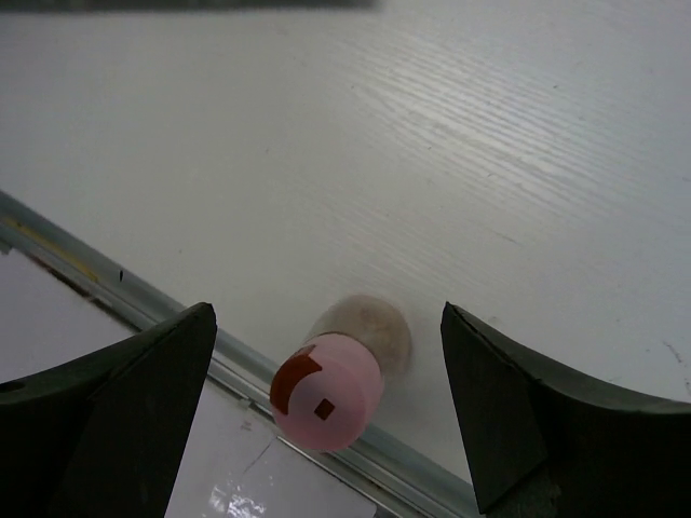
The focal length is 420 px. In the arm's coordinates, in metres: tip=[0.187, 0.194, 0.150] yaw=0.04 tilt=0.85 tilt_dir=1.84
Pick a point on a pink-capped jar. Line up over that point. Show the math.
Pink-capped jar: pixel (327, 389)
Spot straight below the gripper: (387, 276)
Offset right in the image ≈ -0.009 m
Offset up in the image ≈ -0.040 m
Image right, in the arm's axes = (cos(yaw), sin(yaw)) = (cos(0.04), sin(0.04)) = (0.999, 0.040)
Image up, in the arm's axes = (-sin(yaw), cos(yaw)) = (-0.040, 0.999)
Move = offset right × image right + offset up × image up = -0.009 × (0.999, 0.040) + (-0.040) × (-0.040, 0.999) = (-0.007, -0.040) m
Goal = tip + move = (0.187, 0.194) + (-0.007, -0.040) = (0.180, 0.154) m
Length of the move = √((-0.007)² + (-0.040)²) = 0.041 m
Lined up already (within 0.02 m)? 0.041 ≥ 0.02, so no
